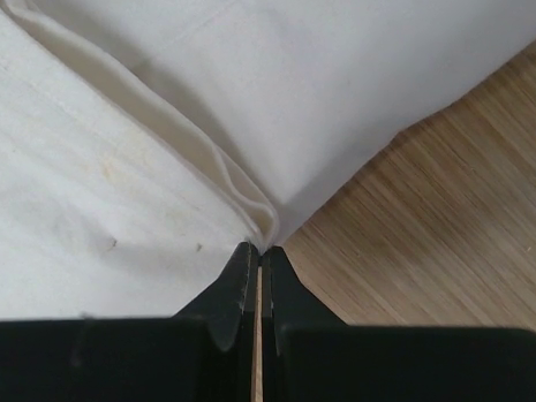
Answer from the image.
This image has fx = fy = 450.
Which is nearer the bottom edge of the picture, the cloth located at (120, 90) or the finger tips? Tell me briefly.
The finger tips are closer to the bottom edge than the cloth located at (120, 90).
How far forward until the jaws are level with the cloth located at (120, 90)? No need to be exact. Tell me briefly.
0.05 metres more.
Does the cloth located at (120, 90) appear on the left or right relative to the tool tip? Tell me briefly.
Left for the cloth located at (120, 90).
